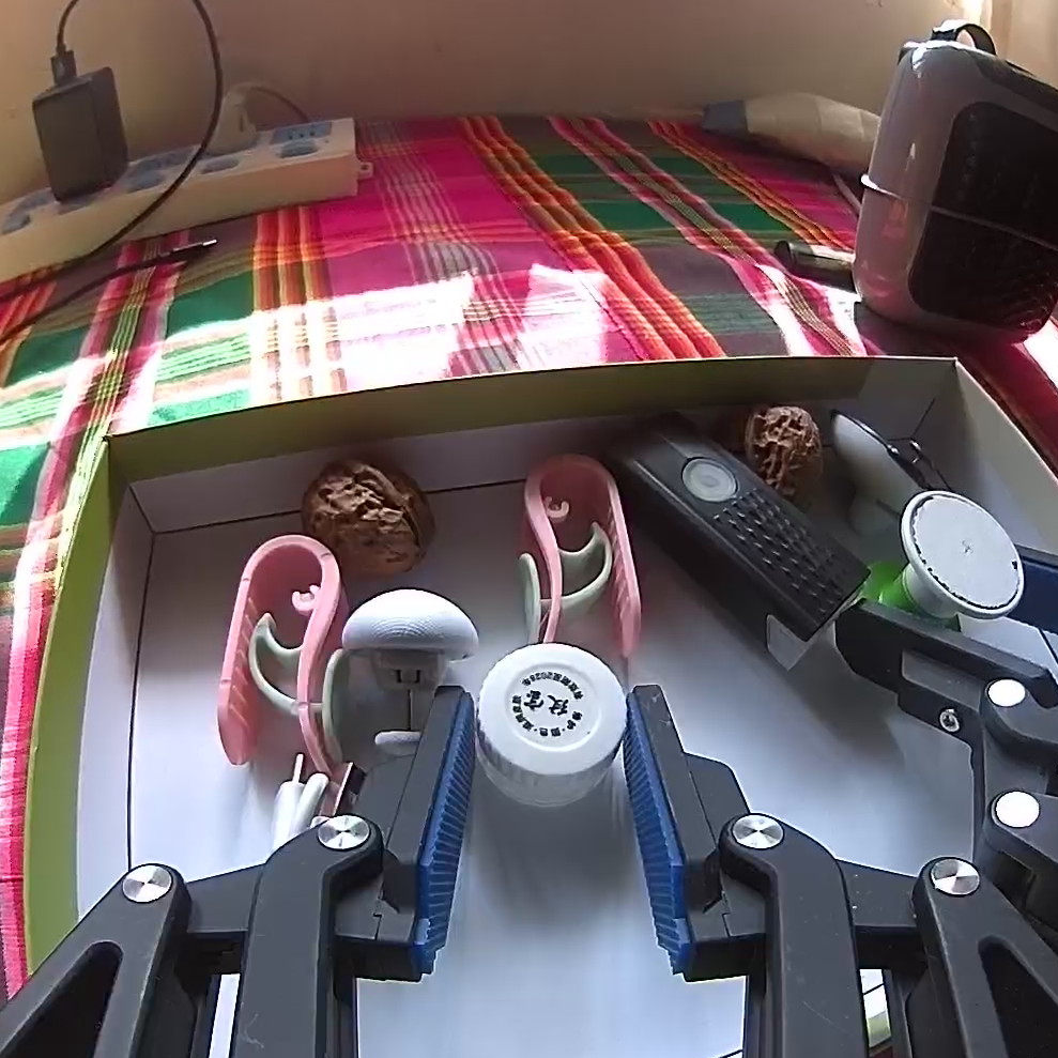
Which way must the shallow white box @ <110, 562> move to reach the small white bottle @ <549, 744>, left or right?
(1) left
(2) right
=> 2
which way does the small white bottle @ <549, 744> move in the image to get to the shallow white box @ <110, 562>, up or down?
(1) down
(2) up
=> 2
Quick one: the small white bottle @ <549, 744> wider than 1 centimeter?
(1) Yes
(2) No
=> 1
